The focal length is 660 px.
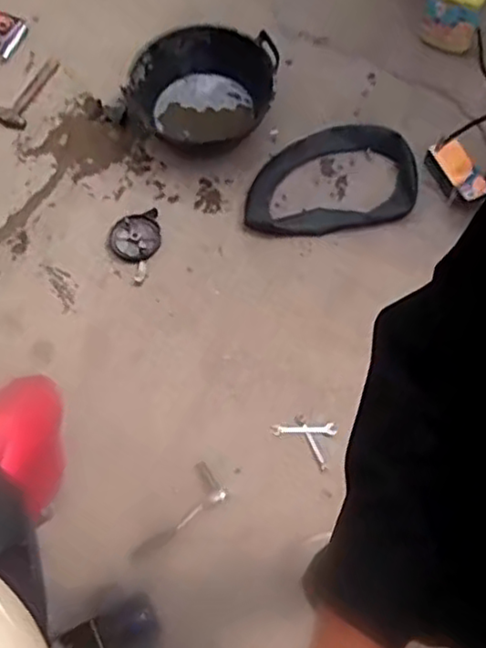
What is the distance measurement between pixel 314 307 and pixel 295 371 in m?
0.17

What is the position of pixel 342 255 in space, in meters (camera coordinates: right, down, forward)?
(0.233, -0.157, 1.585)

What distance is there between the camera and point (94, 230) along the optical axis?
166.3 cm

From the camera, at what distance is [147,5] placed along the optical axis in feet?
6.37

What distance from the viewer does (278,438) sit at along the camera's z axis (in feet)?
4.62

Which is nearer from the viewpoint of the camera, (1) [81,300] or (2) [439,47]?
(1) [81,300]

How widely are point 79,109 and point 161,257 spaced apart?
54.1 cm

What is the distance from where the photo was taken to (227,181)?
67.10 inches

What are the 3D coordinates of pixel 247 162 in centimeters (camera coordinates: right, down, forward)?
(1.2, -41.0, 176.4)

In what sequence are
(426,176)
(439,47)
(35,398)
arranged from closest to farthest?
(35,398)
(426,176)
(439,47)

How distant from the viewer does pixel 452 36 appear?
183.0 cm

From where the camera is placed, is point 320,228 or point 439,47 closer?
point 320,228

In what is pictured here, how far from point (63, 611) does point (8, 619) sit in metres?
0.87

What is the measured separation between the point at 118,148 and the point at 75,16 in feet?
1.72

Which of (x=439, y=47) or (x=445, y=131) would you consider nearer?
(x=445, y=131)

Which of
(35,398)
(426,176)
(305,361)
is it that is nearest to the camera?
(35,398)

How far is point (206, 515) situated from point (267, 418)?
24.7 cm

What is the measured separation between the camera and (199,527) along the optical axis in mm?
1331

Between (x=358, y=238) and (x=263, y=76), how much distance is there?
0.50 meters

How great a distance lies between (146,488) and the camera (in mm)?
1346

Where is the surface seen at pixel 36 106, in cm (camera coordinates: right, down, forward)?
(-55.2, -57.3, 184.8)

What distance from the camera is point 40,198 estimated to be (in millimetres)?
1706

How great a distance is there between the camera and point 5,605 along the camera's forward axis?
444 millimetres
